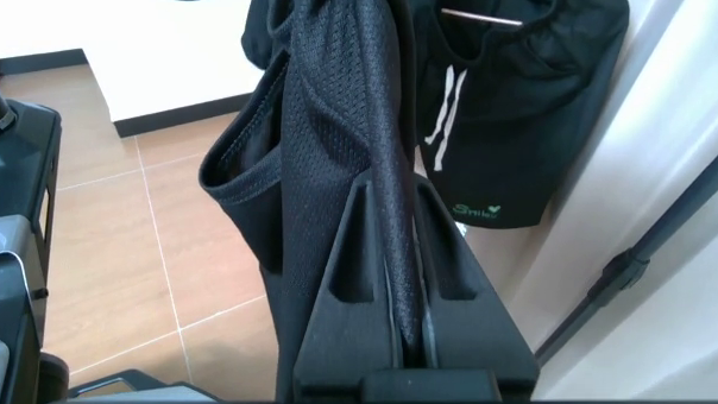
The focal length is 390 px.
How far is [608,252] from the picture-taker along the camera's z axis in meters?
0.681

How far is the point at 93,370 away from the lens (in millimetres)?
979

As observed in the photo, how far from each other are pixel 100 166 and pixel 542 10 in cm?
158.5

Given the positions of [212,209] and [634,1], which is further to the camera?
[212,209]

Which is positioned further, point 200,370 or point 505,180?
point 200,370

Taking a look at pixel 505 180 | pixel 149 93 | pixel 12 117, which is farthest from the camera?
pixel 149 93

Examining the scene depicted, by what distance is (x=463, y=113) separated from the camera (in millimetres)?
607

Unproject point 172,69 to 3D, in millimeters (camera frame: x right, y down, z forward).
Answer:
(-774, -553, 1584)

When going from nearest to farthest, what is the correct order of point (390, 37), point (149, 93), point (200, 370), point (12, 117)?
1. point (390, 37)
2. point (12, 117)
3. point (200, 370)
4. point (149, 93)

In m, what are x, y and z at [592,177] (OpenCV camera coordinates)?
(0.384, -0.040, 0.617)

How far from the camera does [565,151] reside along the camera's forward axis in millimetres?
608

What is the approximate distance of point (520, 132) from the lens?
61.7cm

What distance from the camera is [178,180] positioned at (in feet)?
4.751

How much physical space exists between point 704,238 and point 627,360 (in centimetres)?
33.8

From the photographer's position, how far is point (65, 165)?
1468 millimetres

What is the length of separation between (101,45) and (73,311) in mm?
975

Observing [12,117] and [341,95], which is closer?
[341,95]

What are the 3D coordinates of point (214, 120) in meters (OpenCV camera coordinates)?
(-0.648, -0.367, 1.719)

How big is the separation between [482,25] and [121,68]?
1.500 meters

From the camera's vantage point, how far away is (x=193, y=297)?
1.137 metres

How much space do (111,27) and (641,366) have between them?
1.882 meters

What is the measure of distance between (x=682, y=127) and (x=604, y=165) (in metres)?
0.114

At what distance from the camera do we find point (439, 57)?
1.684 feet
